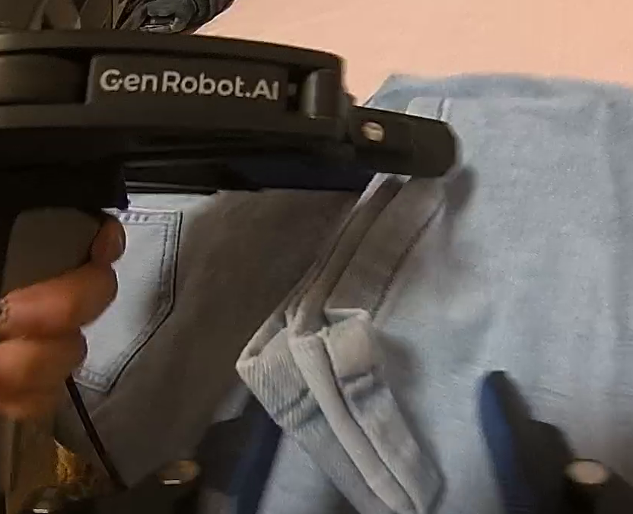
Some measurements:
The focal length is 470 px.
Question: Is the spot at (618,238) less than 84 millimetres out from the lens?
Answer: No.

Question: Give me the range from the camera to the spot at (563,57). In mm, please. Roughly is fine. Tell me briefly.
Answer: Depth: 201 millimetres.

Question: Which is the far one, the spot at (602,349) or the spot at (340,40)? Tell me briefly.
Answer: The spot at (340,40) is more distant.

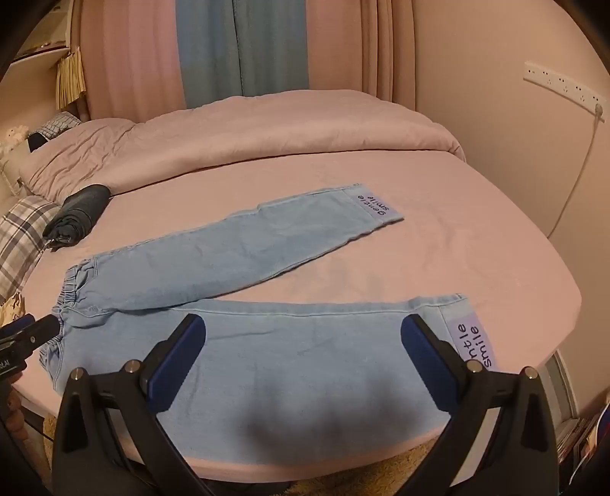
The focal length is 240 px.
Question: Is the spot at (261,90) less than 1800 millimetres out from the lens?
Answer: Yes.

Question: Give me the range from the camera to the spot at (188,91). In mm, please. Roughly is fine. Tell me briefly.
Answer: Depth: 1033 millimetres.

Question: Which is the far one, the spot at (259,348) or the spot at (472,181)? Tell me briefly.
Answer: The spot at (472,181) is more distant.

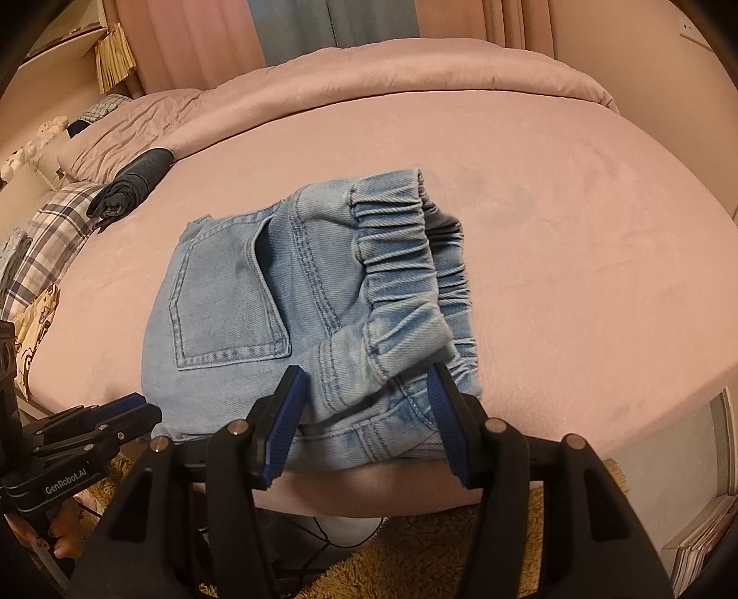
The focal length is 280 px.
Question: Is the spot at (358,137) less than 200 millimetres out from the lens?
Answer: No.

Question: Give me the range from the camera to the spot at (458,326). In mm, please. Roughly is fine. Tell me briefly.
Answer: Depth: 137 millimetres.

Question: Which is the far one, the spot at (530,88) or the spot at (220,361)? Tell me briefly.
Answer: The spot at (530,88) is more distant.

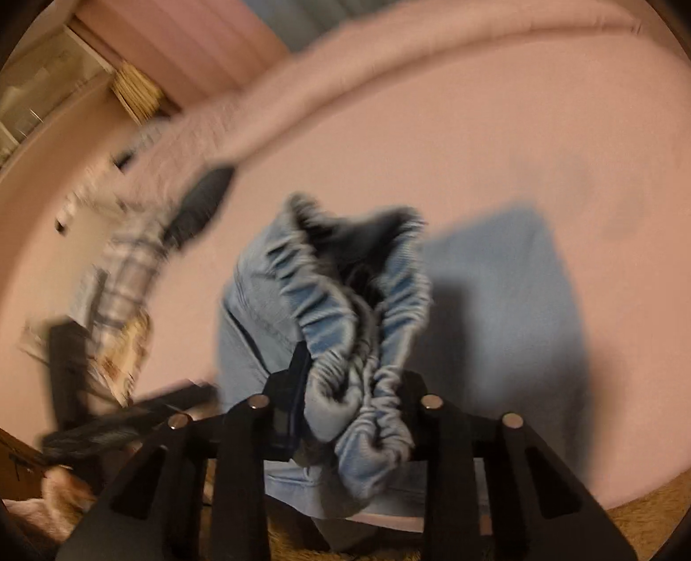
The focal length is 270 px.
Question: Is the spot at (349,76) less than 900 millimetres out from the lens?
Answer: Yes.

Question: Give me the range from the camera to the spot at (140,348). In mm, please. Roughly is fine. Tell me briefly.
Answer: Depth: 504 millimetres.

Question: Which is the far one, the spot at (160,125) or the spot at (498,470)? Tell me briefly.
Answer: The spot at (160,125) is more distant.

